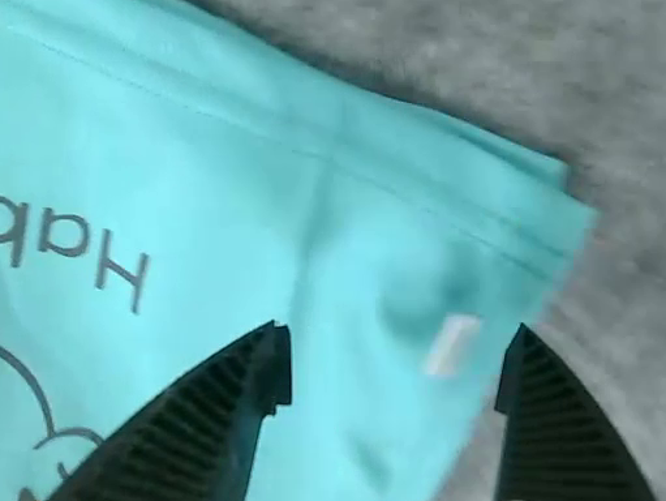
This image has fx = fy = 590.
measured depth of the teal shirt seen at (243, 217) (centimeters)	16
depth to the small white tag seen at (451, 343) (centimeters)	16
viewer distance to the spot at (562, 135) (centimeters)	14
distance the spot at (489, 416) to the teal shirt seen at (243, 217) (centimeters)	9
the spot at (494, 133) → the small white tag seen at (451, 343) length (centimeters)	6
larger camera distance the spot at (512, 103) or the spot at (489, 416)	spot at (489, 416)
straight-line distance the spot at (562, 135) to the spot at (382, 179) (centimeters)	4
